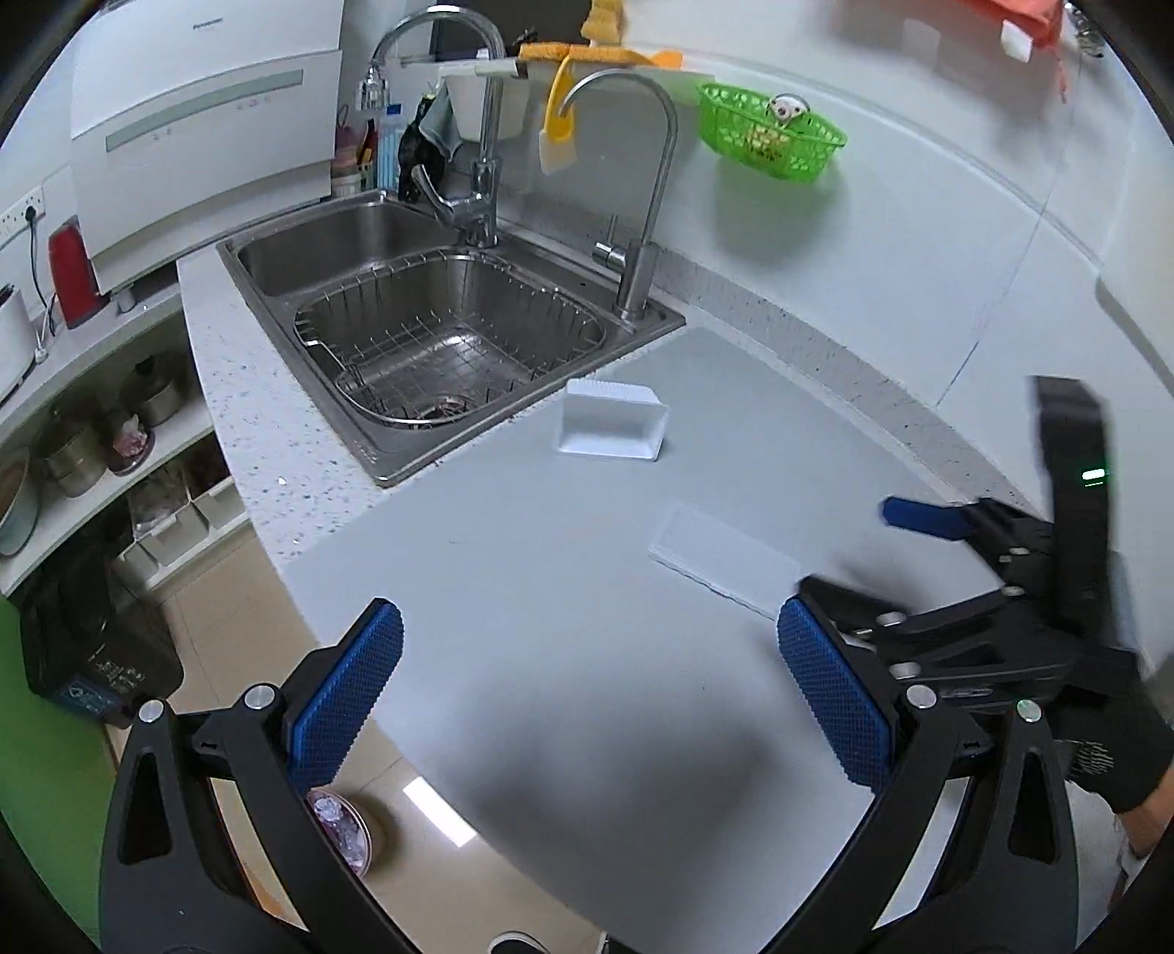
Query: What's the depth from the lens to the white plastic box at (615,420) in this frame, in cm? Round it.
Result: Roughly 33 cm from the viewpoint.
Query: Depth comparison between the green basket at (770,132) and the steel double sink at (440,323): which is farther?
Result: My answer is the steel double sink.
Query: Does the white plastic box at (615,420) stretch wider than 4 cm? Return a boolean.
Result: True
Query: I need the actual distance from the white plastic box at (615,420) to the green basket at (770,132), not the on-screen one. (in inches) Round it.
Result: About 12 in.
